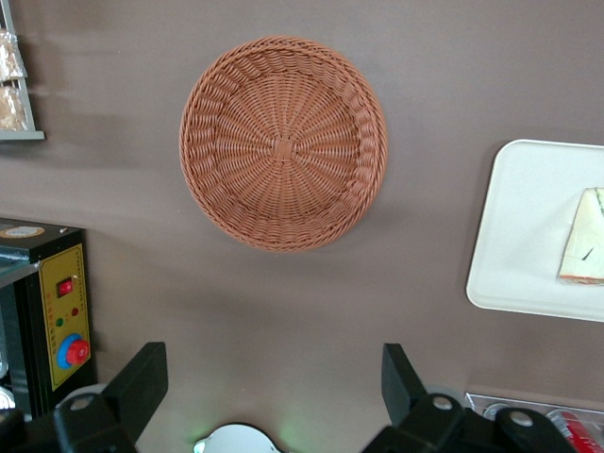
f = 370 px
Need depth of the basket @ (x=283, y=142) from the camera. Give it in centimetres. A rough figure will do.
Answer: approx. 54 cm
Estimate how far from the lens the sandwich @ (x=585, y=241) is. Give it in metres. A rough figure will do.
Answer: approx. 0.54 m
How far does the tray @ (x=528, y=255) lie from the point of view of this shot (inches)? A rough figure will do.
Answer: approx. 22 in
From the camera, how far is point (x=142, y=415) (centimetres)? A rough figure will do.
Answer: approx. 13 cm
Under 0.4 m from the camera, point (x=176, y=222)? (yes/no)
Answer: no
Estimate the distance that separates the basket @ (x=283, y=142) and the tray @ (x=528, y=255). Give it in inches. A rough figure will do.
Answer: approx. 16 in
